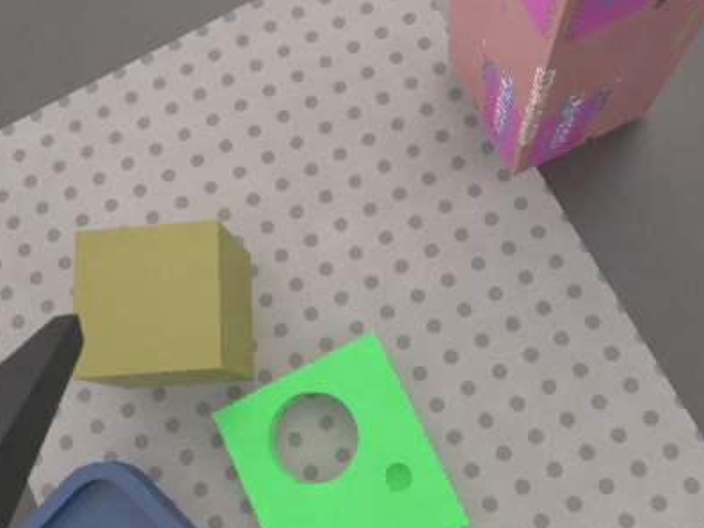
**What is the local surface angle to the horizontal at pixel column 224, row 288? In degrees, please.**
88

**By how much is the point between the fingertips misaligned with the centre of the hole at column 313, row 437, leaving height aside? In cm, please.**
4.5

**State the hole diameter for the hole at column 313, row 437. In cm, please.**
3.5

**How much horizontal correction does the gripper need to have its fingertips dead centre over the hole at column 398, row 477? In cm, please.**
3.1

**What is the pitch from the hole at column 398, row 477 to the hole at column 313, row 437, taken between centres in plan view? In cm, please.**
3.5

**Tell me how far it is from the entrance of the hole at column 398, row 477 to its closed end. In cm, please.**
0.5

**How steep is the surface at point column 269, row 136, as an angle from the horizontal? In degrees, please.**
0

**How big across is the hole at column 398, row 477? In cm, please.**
1.0

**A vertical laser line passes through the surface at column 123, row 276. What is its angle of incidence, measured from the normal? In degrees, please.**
0

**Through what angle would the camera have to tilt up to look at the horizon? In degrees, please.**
76

